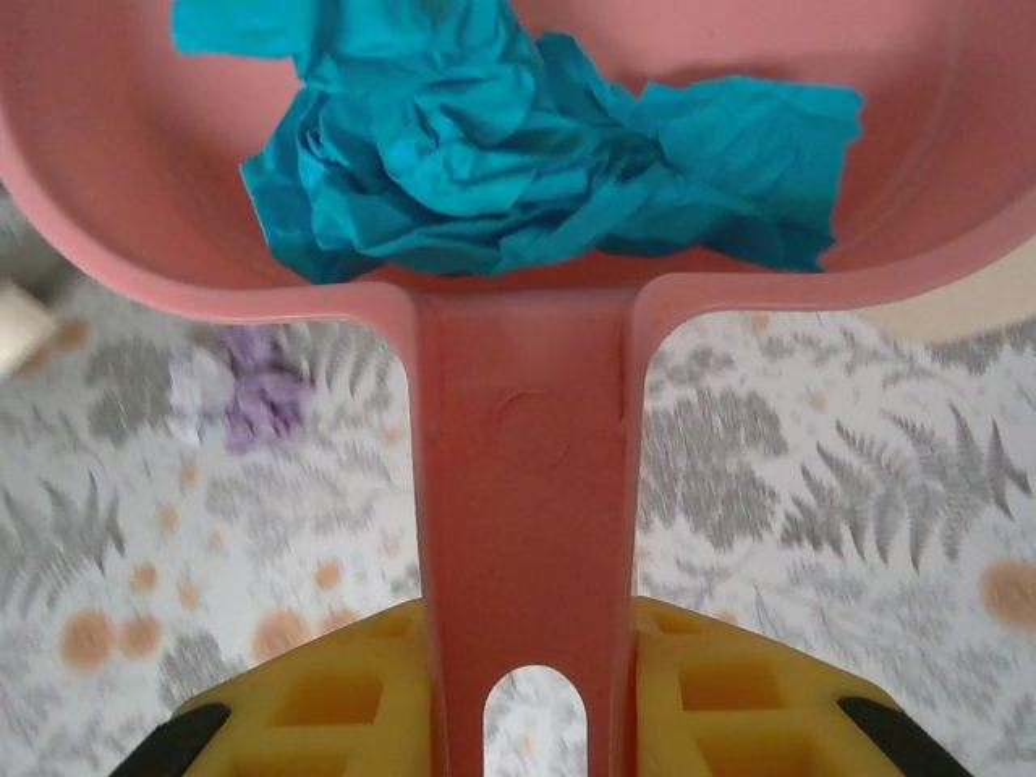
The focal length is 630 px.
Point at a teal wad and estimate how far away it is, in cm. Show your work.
Location: (518, 148)
Opposite edges: (269, 141), (852, 141)
Apparent size = 852 − 269 = 583 px
True size ≈ 9.4 cm
Depth = focal length × true size / apparent size = 630 × 9.4 / 583 = 10.2 cm
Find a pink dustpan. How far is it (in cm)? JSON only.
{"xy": [518, 436], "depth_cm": 7.2}
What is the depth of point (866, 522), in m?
0.40
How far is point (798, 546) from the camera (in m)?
0.40
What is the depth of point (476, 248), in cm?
10.2
